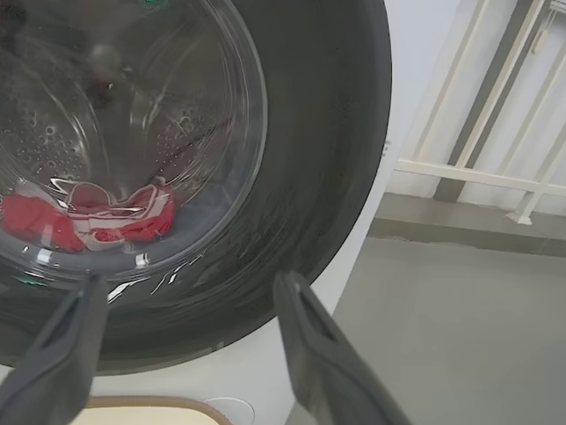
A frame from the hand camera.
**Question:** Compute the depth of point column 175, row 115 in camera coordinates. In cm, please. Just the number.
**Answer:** 42.9

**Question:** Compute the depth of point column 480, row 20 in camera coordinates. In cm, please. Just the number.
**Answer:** 148.1

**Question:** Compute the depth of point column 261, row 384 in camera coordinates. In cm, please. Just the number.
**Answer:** 55.7

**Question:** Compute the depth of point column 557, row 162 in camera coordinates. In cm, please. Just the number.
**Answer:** 174.8

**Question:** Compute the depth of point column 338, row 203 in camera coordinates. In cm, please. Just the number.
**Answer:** 39.9

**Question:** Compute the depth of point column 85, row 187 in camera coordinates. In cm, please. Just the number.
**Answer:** 46.3

